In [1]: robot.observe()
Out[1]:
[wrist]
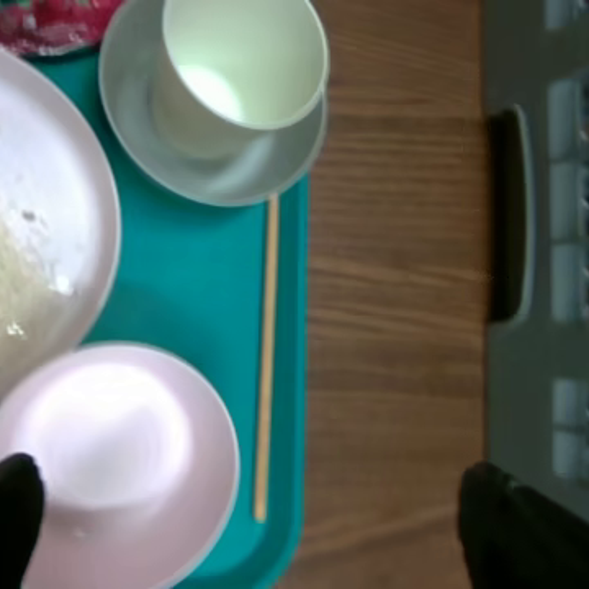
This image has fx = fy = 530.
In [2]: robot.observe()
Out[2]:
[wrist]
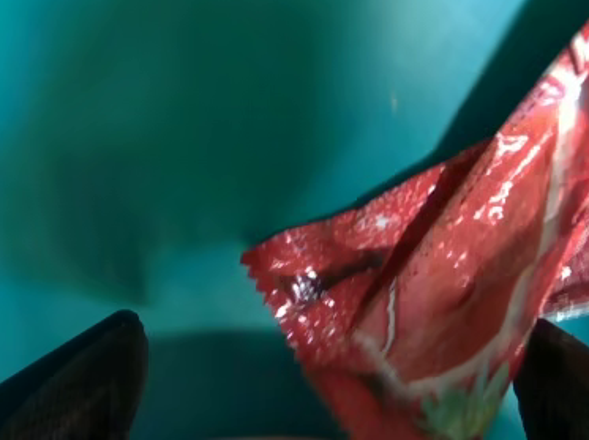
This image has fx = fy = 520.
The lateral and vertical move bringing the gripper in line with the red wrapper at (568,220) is 0.042 meters right and 0.023 meters up.
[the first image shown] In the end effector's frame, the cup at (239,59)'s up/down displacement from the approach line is 0.063 meters up.
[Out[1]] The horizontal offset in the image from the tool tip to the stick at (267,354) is 0.008 meters right.
